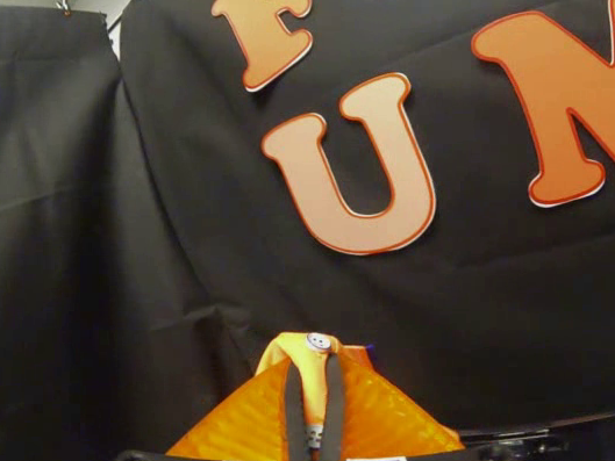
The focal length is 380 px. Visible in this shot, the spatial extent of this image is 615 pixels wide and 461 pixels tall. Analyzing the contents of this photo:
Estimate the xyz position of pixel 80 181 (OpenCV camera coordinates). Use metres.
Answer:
(-0.511, -0.117, 0.744)

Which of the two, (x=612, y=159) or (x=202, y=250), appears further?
(x=202, y=250)

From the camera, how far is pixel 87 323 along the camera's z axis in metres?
0.66

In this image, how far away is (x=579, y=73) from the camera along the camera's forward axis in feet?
1.30

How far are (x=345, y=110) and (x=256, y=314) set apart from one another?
531 mm

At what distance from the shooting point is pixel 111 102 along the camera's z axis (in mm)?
865

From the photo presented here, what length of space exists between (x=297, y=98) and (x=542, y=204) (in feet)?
1.58

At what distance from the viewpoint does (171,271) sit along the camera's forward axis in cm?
82.5

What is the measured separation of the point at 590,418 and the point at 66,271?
3.537 ft

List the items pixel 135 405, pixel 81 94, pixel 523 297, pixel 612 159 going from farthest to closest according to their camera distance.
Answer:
pixel 81 94 → pixel 135 405 → pixel 523 297 → pixel 612 159

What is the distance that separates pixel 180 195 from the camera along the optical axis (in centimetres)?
85.2

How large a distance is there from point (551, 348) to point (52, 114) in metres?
1.16

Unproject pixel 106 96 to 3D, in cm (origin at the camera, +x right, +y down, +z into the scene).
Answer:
(-53.8, -39.7, 85.4)

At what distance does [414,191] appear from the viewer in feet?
1.94

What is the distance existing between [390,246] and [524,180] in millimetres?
259

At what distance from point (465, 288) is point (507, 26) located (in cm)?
48.4

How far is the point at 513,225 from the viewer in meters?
0.52

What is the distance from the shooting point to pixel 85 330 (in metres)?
0.65

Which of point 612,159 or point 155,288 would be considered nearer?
point 612,159

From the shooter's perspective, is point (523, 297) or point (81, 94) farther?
point (81, 94)

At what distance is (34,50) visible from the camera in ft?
2.22

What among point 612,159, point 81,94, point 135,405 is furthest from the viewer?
point 81,94

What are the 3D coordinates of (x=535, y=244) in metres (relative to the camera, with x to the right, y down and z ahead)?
(0.342, 0.030, 0.502)
